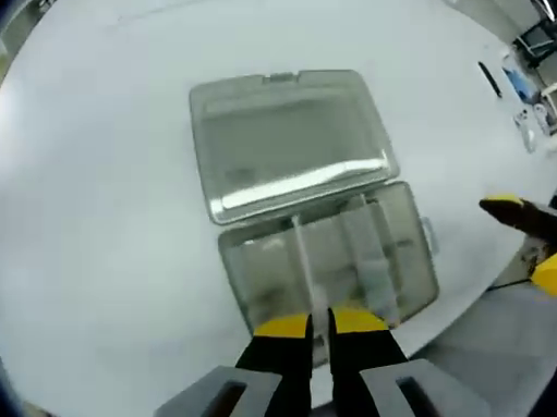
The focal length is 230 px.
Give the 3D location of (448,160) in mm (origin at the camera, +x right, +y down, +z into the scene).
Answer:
(230, -68, 251)

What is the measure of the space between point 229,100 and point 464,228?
0.318 metres

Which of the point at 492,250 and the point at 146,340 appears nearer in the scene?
the point at 146,340

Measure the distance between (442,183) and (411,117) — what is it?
9.8cm

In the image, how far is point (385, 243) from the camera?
21.2cm

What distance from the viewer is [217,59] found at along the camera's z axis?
22.9 centimetres

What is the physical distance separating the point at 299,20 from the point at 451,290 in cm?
43.6

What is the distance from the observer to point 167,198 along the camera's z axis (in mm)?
195

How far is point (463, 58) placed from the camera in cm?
33.8

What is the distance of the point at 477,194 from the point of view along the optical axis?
252mm

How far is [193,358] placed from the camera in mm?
170

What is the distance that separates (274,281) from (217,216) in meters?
0.077

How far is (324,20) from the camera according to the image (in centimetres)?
27.1

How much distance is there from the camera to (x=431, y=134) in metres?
0.254

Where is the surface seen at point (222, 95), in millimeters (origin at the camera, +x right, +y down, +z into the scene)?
(-50, -94, 176)

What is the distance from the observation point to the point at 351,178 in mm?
181

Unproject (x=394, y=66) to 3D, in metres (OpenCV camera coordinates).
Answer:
(0.165, -0.217, 0.271)

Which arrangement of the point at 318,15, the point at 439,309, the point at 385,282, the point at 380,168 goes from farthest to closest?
the point at 318,15, the point at 439,309, the point at 380,168, the point at 385,282

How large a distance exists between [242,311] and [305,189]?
0.101 m

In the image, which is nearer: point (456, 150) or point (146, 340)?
point (146, 340)

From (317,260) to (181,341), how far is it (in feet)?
0.488

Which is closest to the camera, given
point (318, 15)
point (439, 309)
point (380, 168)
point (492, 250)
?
point (380, 168)
